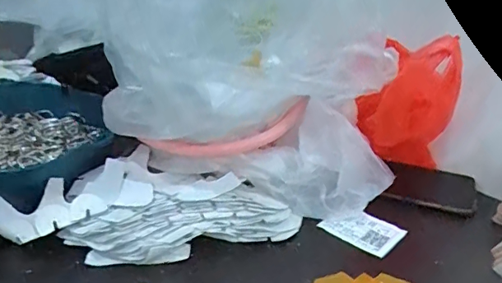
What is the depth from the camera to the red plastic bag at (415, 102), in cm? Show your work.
Edges: (434, 40), (434, 168)
Physical size across the line of sight ≈ 14.9 cm
Size in pixels = 168 − 40 = 128 px
Focal length ≈ 480 px
Distance = focal length × physical size / size in pixels = 480 × 14.9 / 128 = 55.9 cm
